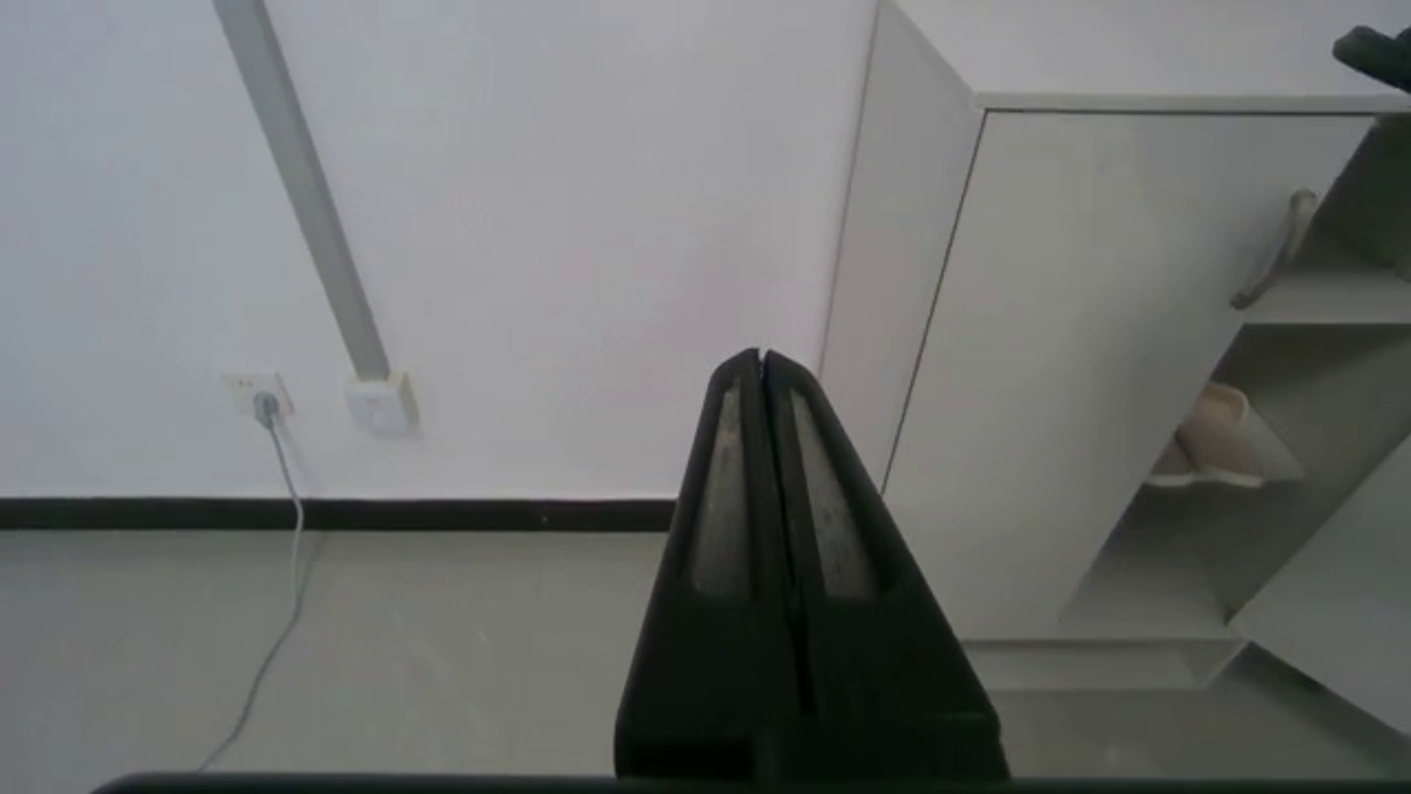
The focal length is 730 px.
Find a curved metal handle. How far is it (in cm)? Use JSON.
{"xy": [1306, 199], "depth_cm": 42.8}
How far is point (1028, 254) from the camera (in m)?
0.449
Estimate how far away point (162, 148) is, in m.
0.669
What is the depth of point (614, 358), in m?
0.825
